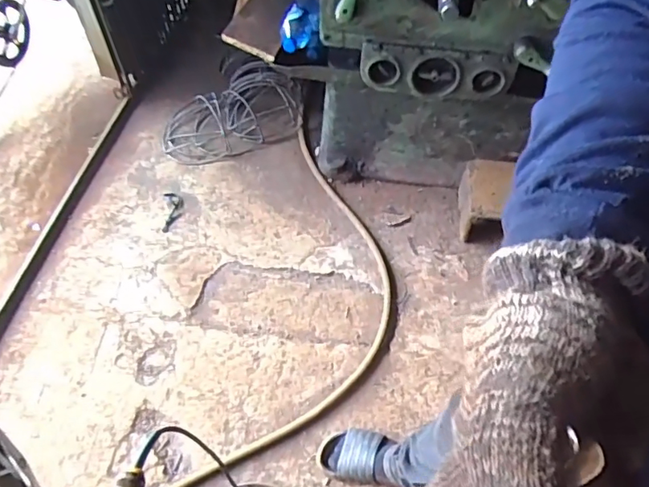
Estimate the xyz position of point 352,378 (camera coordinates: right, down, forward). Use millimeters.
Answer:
(66, 320, 1221)

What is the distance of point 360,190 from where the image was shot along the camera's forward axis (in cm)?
155.8

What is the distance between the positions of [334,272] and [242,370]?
1.178 ft

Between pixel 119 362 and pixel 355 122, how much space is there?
89.4 centimetres

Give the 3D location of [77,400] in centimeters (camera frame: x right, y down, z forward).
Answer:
(-57.7, 36.7, 119.9)

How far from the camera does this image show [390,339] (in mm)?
1292

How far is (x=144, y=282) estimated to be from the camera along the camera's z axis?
1.370 meters

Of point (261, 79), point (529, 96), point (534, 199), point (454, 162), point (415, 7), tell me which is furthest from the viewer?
point (261, 79)

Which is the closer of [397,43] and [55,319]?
[397,43]

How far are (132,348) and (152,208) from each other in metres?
0.426

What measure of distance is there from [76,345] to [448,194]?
1102 millimetres

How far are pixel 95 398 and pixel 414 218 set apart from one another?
3.141 feet

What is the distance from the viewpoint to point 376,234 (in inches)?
57.88

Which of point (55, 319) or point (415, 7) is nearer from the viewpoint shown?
point (415, 7)

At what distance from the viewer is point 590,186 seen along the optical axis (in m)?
0.238

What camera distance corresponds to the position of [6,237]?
147.5cm

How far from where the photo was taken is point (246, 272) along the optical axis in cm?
138.6

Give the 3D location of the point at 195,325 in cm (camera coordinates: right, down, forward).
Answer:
(-33.0, 20.9, 131.4)

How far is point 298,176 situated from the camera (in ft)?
5.254

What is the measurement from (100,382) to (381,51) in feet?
3.320

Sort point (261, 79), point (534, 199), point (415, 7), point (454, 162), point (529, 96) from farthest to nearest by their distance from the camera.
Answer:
point (261, 79)
point (454, 162)
point (529, 96)
point (415, 7)
point (534, 199)

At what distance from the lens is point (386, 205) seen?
1.532m

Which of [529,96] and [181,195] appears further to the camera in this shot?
[181,195]
